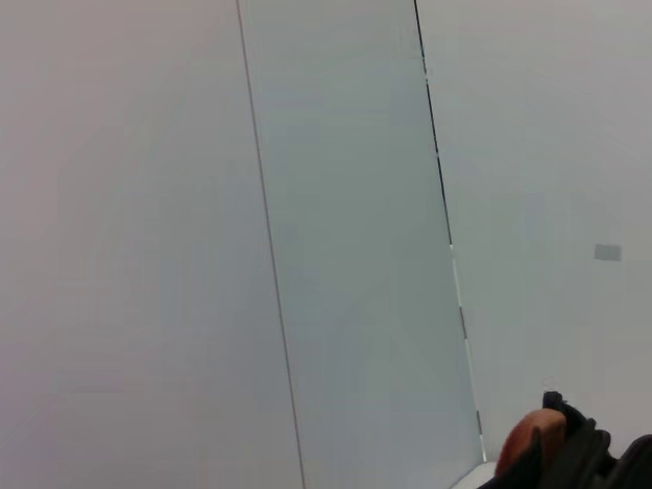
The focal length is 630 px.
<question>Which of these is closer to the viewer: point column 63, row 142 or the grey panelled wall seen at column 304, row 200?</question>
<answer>Point column 63, row 142</answer>
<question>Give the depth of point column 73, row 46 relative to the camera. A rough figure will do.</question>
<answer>About 449 mm</answer>
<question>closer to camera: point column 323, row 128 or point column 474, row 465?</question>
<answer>Point column 323, row 128</answer>
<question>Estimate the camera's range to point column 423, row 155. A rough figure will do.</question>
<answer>About 909 mm</answer>
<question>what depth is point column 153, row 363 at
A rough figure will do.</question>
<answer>About 457 mm</answer>
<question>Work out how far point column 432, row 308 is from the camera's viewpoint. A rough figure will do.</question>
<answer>About 855 mm</answer>
